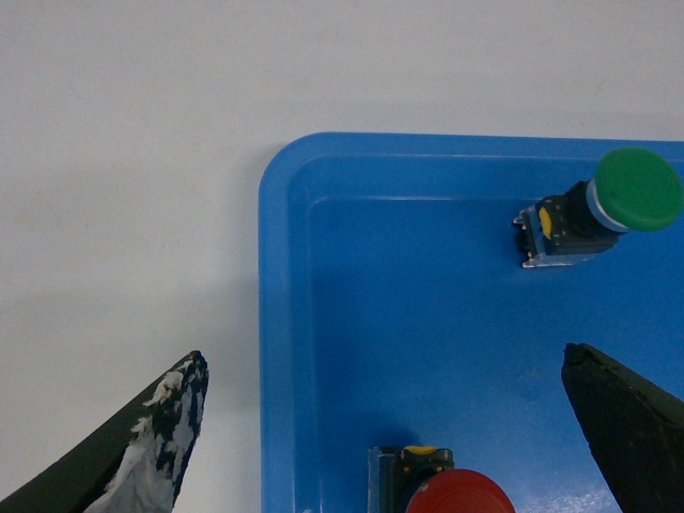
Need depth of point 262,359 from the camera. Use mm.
176 millimeters or so.
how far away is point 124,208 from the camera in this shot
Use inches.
Close to 8.6 inches.
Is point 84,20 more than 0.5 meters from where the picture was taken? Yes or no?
No.
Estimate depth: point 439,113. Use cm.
Maybe 26.2 centimeters.
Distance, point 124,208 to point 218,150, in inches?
~2.2 inches
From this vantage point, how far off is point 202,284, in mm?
212 millimeters or so.
